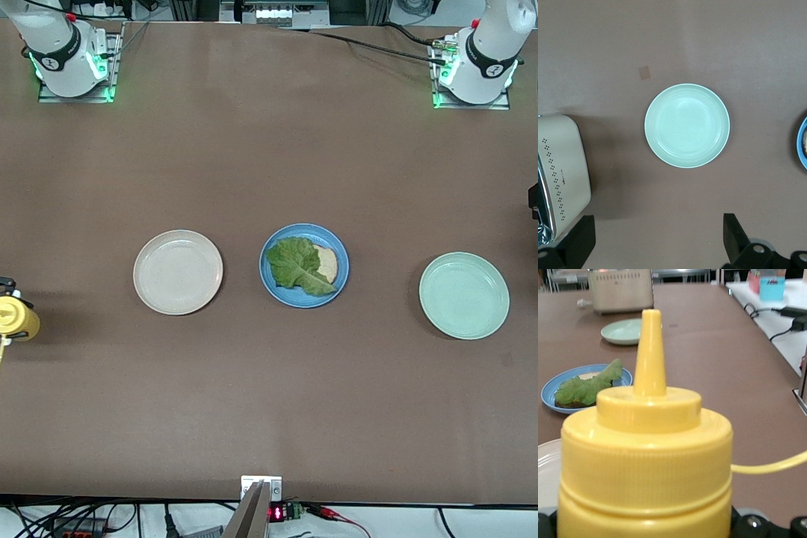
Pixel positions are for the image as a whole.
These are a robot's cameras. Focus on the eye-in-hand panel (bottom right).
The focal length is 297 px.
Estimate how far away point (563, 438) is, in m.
0.087
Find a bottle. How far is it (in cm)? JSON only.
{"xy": [646, 474], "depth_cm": 7.6}
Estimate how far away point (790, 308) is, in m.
1.091
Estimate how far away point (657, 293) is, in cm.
147.2
